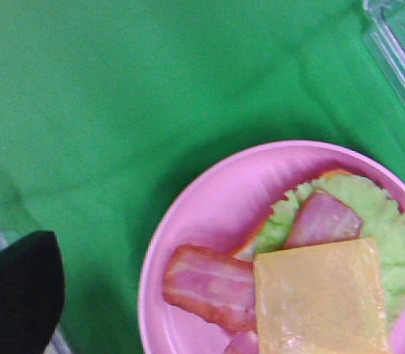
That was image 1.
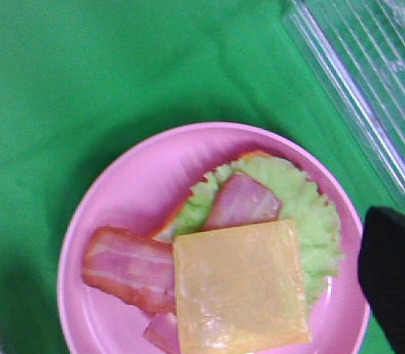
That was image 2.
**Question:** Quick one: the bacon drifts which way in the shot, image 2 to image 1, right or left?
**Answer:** right

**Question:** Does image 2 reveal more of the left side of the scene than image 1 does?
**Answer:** no

